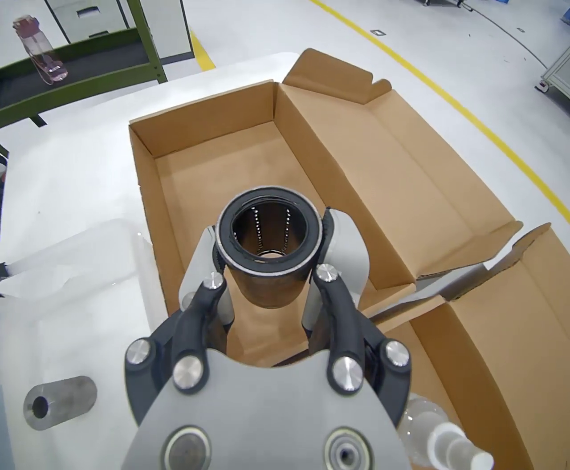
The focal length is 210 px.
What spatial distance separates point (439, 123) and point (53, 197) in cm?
180.7

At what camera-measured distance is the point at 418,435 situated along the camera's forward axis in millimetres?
113

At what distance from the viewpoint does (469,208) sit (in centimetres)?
30.8

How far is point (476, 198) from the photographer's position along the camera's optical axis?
0.308 meters

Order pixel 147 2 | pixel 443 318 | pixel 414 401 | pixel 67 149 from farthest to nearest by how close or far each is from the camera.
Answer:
pixel 147 2 → pixel 67 149 → pixel 443 318 → pixel 414 401

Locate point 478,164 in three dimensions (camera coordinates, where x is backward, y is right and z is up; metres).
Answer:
(-1.152, 1.174, 0.370)

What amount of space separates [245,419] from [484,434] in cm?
28.2

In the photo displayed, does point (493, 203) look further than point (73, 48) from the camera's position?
No

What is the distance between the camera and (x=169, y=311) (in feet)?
0.574

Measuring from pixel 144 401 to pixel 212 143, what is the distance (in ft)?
1.123

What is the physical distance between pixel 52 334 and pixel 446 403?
17.57 inches

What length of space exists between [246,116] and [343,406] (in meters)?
0.362

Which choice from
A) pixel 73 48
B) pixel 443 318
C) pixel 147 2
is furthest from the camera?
pixel 147 2

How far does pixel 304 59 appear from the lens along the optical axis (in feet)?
0.950

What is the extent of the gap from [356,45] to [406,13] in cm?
124.2

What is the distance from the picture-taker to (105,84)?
0.667 metres

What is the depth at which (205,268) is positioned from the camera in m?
0.099

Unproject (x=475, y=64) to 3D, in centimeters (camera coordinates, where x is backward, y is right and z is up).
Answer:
(-172.0, 182.6, 149.5)

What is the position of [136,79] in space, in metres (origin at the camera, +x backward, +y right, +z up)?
(-0.698, -0.482, 0.512)

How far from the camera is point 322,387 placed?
55 mm

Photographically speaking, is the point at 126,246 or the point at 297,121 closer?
the point at 126,246

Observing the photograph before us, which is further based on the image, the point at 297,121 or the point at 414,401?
the point at 297,121

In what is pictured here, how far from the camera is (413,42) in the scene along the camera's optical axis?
1.785 meters
